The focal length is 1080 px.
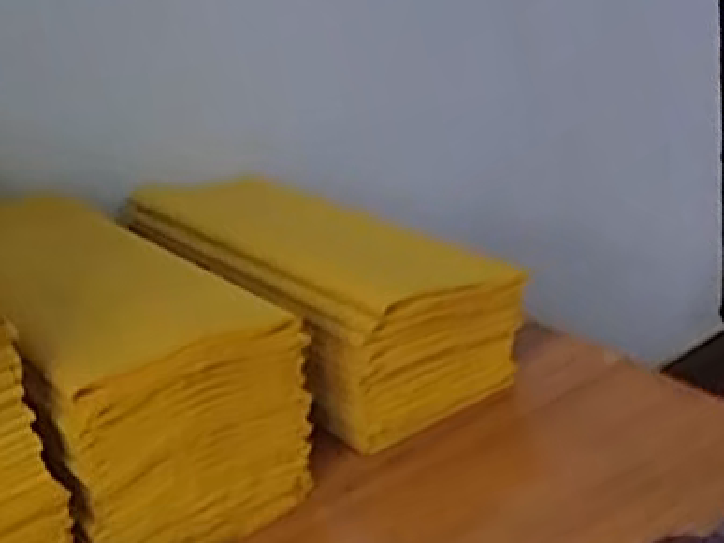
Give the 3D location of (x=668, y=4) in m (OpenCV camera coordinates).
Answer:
(0.336, -0.292, 1.203)

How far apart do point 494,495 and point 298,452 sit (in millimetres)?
113

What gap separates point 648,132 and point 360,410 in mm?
746

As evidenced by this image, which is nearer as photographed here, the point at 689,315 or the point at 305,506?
the point at 305,506

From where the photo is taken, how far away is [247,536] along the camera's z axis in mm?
591

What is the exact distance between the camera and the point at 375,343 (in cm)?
62.5

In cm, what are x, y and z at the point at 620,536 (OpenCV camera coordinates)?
(13.5, 13.8, 56.6)

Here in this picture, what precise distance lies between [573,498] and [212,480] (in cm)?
19.8

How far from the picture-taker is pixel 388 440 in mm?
660

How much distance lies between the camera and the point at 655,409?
0.66 metres

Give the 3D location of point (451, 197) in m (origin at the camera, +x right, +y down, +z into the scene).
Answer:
(0.087, -0.071, 1.052)

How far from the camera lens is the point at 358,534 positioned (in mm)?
580

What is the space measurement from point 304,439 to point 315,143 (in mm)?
289

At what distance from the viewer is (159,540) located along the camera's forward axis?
55.9cm

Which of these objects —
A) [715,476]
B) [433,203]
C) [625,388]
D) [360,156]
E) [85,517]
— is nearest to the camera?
[85,517]

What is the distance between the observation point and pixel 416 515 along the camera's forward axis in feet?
1.94

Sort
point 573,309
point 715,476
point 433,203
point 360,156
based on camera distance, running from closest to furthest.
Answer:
point 715,476 → point 360,156 → point 433,203 → point 573,309

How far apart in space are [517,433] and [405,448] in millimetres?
69

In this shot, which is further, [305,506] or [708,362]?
[708,362]

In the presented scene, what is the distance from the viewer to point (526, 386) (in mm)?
699

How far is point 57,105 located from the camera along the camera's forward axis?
558mm

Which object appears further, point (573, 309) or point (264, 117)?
point (573, 309)

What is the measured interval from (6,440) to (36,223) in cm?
22.2
